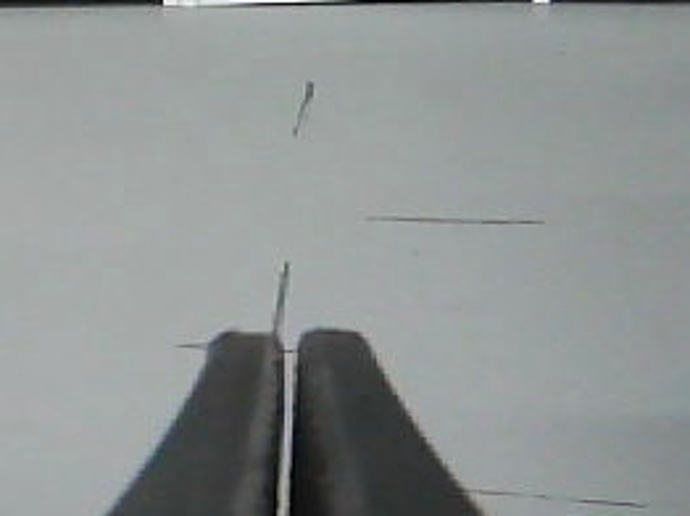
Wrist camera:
point (122, 98) depth estimate ... 2.7m
Distance (point (122, 98), point (409, 140)) ... 0.6m
depth reading for point (409, 140) ... 2.5m
camera range to point (19, 248) ... 2.2m
line length point (38, 27) to point (467, 22) ... 1.1m
depth of point (467, 22) ... 3.1m
point (317, 227) behind point (522, 388) (depth) ... 0.4m
